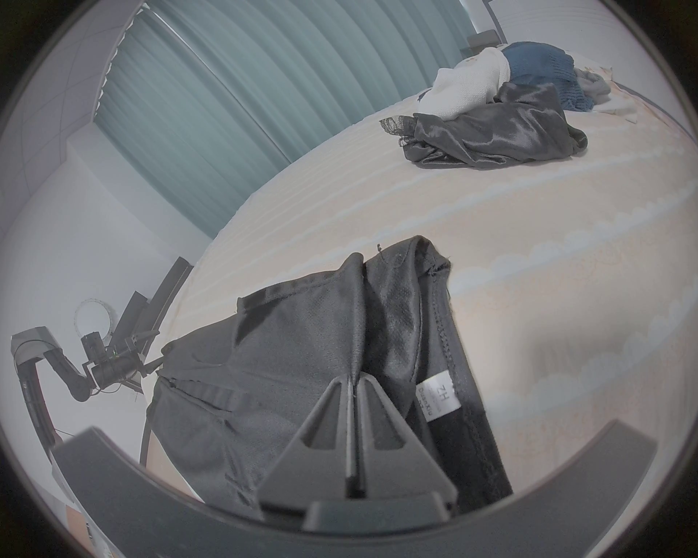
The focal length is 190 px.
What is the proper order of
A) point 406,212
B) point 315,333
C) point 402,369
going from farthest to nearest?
point 406,212, point 315,333, point 402,369

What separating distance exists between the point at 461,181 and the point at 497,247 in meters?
0.097

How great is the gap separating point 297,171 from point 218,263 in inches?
19.14

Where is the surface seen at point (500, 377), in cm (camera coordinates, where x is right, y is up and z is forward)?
(7.5, -4.8, 7.1)

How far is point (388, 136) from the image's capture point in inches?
14.81

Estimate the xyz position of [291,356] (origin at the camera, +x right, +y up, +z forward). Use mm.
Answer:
(-44, -59, 135)

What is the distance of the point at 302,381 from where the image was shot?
117 mm

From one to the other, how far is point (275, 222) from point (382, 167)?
26.1 centimetres

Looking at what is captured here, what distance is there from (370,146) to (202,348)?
52.3 cm

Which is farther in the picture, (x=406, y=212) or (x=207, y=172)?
(x=207, y=172)

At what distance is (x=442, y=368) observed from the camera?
8.8 cm

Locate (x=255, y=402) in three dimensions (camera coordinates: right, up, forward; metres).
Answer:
(-0.078, -0.103, 0.131)

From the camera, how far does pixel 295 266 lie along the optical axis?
0.771 ft

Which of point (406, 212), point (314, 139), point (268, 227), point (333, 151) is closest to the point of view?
point (406, 212)

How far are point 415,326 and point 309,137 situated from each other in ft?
5.332

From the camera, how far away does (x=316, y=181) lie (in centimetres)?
43.2

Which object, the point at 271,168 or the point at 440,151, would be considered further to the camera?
the point at 271,168

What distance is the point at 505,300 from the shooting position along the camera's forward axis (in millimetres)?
89

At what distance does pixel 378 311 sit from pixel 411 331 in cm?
2.5

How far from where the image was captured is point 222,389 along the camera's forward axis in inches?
6.42

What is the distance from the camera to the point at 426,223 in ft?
0.516

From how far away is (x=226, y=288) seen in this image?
1.133ft

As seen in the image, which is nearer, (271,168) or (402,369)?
(402,369)
